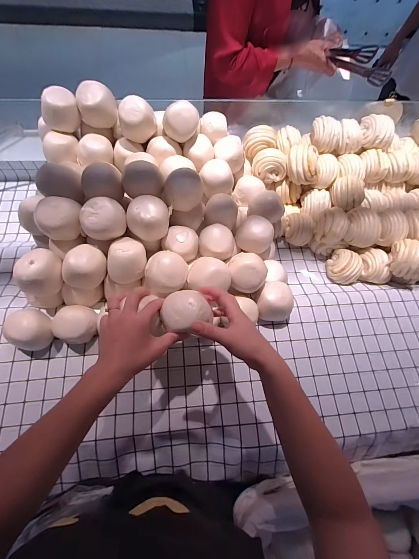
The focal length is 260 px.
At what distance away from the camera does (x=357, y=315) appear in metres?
0.66

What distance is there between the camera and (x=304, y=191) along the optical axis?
2.628 ft

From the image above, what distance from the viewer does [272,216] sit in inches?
26.78

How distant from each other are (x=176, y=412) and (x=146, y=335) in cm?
24.3

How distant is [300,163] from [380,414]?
630 millimetres

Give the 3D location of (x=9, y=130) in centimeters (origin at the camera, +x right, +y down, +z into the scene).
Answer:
(-70.3, -52.3, 92.4)

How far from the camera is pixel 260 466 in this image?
1.852 ft

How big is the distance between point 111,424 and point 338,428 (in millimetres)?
468

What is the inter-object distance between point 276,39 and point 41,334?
1022mm

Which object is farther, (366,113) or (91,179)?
(366,113)

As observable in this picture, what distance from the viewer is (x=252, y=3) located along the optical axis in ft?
2.36

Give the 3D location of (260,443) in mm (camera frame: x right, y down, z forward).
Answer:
(102, 329, 528)

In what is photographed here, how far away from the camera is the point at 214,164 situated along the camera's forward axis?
641 mm

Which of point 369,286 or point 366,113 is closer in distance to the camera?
point 369,286

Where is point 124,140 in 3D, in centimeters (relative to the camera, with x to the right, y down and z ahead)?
(-21.2, -34.6, 65.7)

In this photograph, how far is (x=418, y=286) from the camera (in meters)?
0.72

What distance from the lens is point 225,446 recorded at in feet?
1.77

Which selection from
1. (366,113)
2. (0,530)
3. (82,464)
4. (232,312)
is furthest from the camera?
(366,113)

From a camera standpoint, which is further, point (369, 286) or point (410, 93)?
point (410, 93)

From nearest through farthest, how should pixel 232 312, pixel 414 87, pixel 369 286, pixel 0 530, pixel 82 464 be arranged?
pixel 0 530, pixel 232 312, pixel 82 464, pixel 369 286, pixel 414 87

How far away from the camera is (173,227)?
601 millimetres

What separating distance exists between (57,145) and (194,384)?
646 mm

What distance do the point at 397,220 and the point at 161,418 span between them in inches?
30.25
